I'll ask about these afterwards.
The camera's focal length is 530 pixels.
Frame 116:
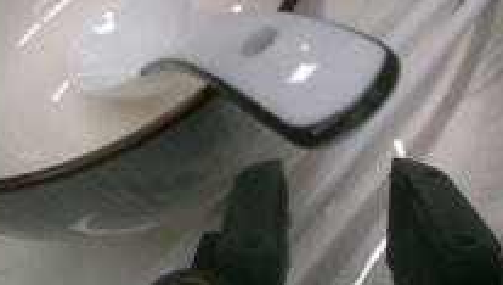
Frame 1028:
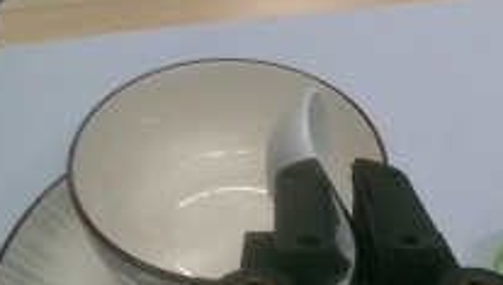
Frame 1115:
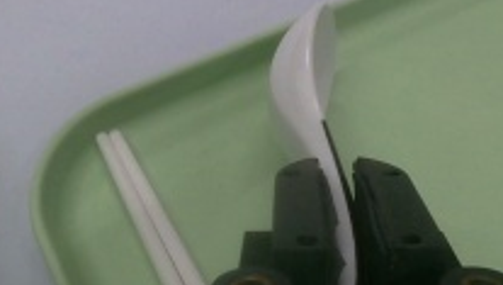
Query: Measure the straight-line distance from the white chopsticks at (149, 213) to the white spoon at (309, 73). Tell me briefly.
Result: Roughly 61 mm.
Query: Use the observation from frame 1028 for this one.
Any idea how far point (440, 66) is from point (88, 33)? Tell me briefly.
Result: Looks like 256 mm.
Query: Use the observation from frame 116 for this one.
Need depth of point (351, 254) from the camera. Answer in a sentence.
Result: Its depth is about 139 mm.
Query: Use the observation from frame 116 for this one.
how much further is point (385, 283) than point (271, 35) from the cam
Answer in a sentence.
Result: The gap is 59 mm.
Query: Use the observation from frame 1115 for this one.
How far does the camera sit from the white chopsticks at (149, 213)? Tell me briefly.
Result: About 155 mm from the camera.
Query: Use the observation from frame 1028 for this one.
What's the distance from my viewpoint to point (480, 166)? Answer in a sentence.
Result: It's about 291 mm away.
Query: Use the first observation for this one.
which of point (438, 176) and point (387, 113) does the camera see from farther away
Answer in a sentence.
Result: It's point (387, 113).
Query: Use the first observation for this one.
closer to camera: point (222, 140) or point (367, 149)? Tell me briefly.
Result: Point (222, 140), it seems.
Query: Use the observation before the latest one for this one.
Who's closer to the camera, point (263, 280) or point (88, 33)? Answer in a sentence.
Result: Point (263, 280) is closer to the camera.
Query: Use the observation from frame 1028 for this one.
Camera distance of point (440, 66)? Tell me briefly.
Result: About 352 mm from the camera.
